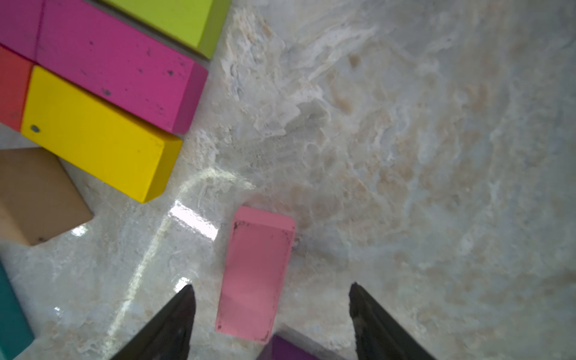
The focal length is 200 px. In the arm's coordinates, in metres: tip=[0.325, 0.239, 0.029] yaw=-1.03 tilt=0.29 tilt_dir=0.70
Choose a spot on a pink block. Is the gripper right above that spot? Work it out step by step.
Pink block: at (255, 274)
Going straight down, the gripper lands at: (276, 293)
Gap right in the picture ~ -0.010 m
Gap up in the picture ~ 0.008 m
Picture right, in the arm's axes = (cos(yaw), sin(yaw)) = (cos(-1.03), sin(-1.03)) = (0.515, -0.857)
Picture up, in the arm's axes = (-sin(yaw), cos(yaw)) = (0.857, 0.515)
Move = gap right * picture right + gap up * picture up = -0.010 * (0.515, -0.857) + 0.008 * (0.857, 0.515) = (0.002, 0.013) m
Target = tip + move = (0.325, 0.239) + (0.002, 0.013) = (0.327, 0.252) m
Length of the move = sqrt(0.002**2 + 0.013**2) = 0.013 m
Lined up (within 0.02 m)? 0.013 < 0.02, so yes
